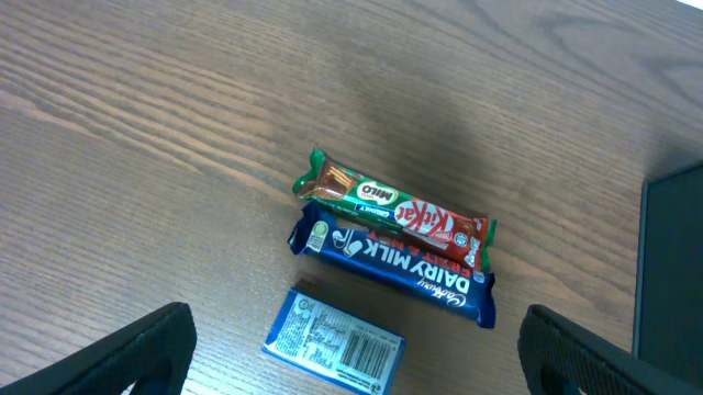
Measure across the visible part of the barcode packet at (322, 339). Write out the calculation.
Real span ≈ 7.4 cm
Endpoints: (276, 319), (394, 372)
Apparent span = √((394 - 276)² + (372 - 319)²) = 129 px
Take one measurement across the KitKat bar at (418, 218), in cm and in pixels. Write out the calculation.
Real span ≈ 13.3 cm
Endpoints: (307, 173), (487, 246)
Apparent span = √((487 - 307)² + (246 - 173)²) = 194 px
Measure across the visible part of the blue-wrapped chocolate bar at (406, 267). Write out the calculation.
Real span ≈ 13.7 cm
Endpoints: (296, 224), (493, 301)
Apparent span = √((493 - 296)² + (301 - 224)²) = 212 px
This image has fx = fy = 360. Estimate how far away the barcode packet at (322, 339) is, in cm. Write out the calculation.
Distance from the camera = focal length · real span / apparent span = 360 · 7.4 / 129 = 20.7 cm
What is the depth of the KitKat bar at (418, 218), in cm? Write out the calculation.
Distance from the camera = focal length · real span / apparent span = 360 · 13.3 / 194 = 24.7 cm
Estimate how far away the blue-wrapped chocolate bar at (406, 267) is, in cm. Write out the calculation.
Distance from the camera = focal length · real span / apparent span = 360 · 13.7 / 212 = 23.3 cm
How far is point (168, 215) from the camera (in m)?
0.24
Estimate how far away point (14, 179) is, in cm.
23.0
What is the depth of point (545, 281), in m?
0.26
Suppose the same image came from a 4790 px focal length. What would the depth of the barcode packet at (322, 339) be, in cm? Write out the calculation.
Distance from the camera = focal length · real span / apparent span = 4790 · 7.4 / 129 = 274.8 cm
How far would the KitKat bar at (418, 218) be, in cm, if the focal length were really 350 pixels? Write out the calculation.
Distance from the camera = focal length · real span / apparent span = 350 · 13.3 / 194 = 24.0 cm
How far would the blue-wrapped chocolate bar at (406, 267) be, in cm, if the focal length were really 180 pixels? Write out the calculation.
Distance from the camera = focal length · real span / apparent span = 180 · 13.7 / 212 = 11.6 cm
